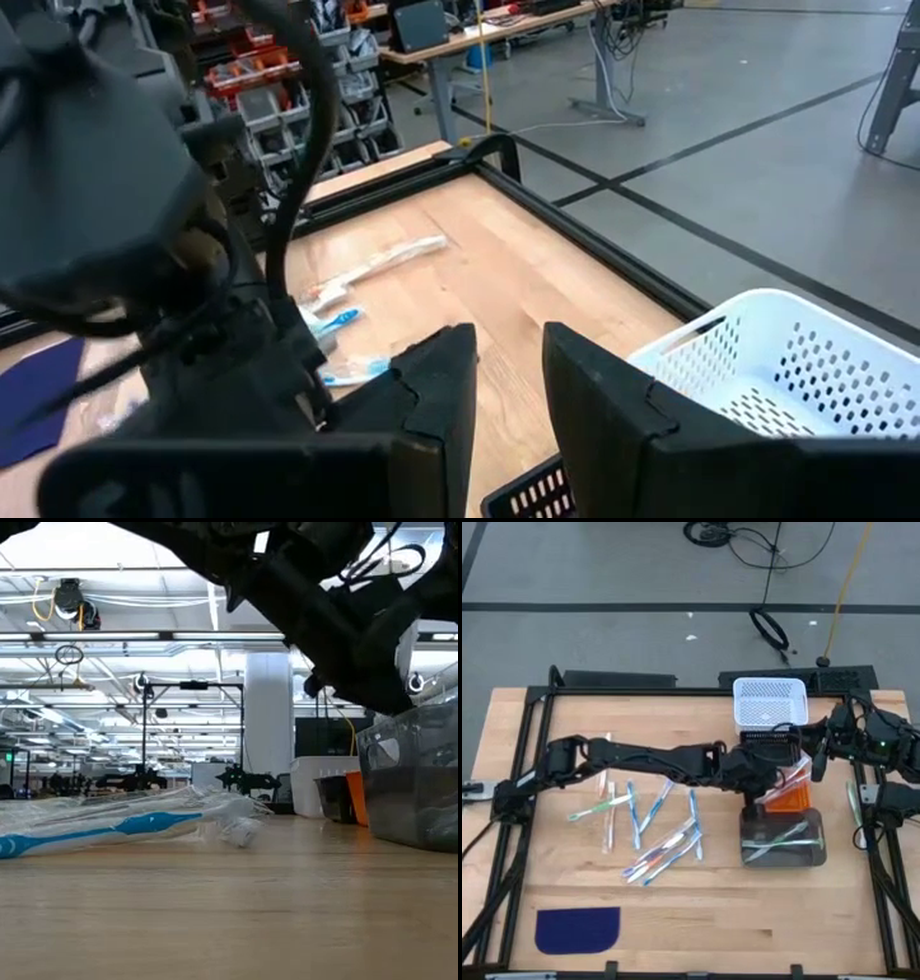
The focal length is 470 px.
how far forward along the gripper's axis is the white bin at column 805, row 366 relative to the finger tips
Answer:
184 millimetres
Side of the white bin at column 805, row 366 with respect to the end effector: left or right?
Answer:
right
How far is the white bin at column 805, row 366 displaced vertically from the end effector's aim, in the end effector frame?
Answer:
129 millimetres down
